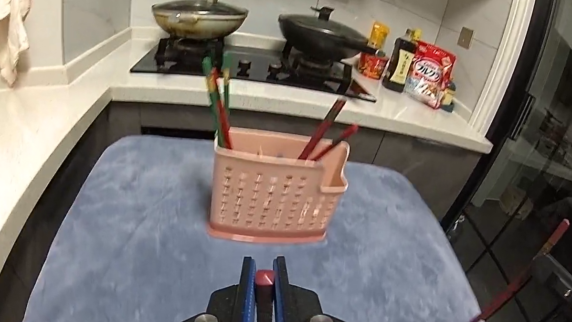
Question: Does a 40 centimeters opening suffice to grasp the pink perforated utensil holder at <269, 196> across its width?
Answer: Yep

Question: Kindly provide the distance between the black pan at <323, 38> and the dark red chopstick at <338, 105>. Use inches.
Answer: Around 21.9 inches

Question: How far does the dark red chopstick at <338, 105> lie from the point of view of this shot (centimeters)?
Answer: Around 38.4 centimeters

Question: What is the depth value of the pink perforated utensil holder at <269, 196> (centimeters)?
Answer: Around 38.6 centimeters

